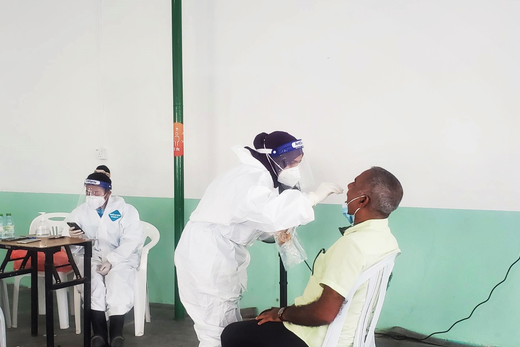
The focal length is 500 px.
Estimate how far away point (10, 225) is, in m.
2.832
